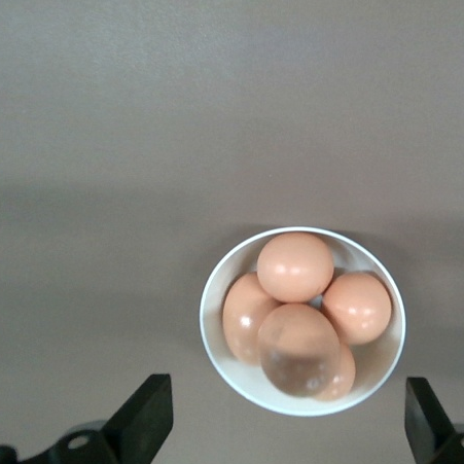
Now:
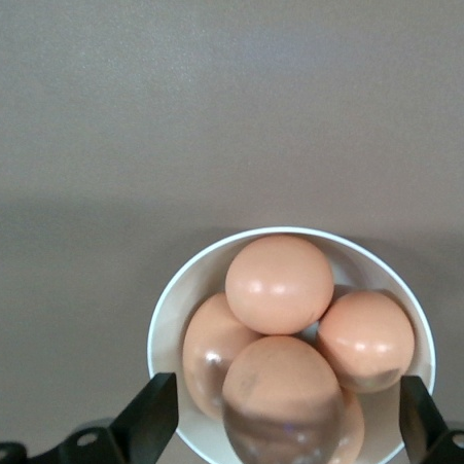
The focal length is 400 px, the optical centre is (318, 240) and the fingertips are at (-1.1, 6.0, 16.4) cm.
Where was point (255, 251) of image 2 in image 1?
[278, 244]
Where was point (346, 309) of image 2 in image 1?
[342, 285]
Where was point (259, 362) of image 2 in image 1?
[283, 320]
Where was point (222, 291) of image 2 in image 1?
[253, 272]
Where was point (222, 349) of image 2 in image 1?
[254, 312]
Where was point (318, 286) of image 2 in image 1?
[322, 269]
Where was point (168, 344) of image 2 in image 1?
[213, 309]
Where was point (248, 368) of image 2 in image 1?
[276, 324]
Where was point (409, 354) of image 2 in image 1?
[388, 317]
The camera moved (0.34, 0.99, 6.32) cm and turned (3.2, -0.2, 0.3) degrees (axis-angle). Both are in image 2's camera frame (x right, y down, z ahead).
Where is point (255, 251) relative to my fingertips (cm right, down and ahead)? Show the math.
Match in image 1: (278, 244)
Lens distortion: small
Without the rotation = (278, 244) rotated by (-3.2, 0.2, -0.3) degrees = (279, 267)
Parallax in x = 279 - 255 = 24 px
Pixels from centre = 279 - 318 = -39 px
Depth = (focal length * move right - pixels from centre * move ahead) / parallax = (400 * 0.34 - (-39) * 6.32) / 24 = (136 - (-246.48)) / 24 = 382.48 / 24 = 15.9 cm
Right of the camera = (x - centre x) * depth / focal length = (255 - 318) * 15.9 / 400 = -2.5 cm
Down from the camera = (y - centre y) * depth / focal length = (251 - 240) * 15.9 / 400 = 0.4 cm
Offset = (right, down, depth) - fingertips = (-2.5, 0.4, 15.9) - (-1.1, 6.0, 16.4) = (-1.4, -5.6, -0.5) cm
Is that point where the fingertips would close? no
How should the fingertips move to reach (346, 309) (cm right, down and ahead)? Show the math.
Match in image 1: (342, 285)
Lens distortion: small
Without the rotation = (342, 285) rotated by (-3.2, 0.2, -0.3) degrees = (344, 308)
Parallax in x = 344 - 346 = -2 px, too small to triangulate
Estimated depth ~ 16.4 cm
Right of the camera = (x - centre x) * depth / focal length = (346 - 318) * 16.4 / 400 = 1.1 cm
Down from the camera = (y - centre y) * depth / focal length = (309 - 240) * 16.4 / 400 = 2.8 cm
Offset = (right, down, depth) - fingertips = (1.1, 2.8, 16.4) - (-1.1, 6.0, 16.4) = (2.2, -3.2, 0.0) cm
Is that point where the fingertips would close? no
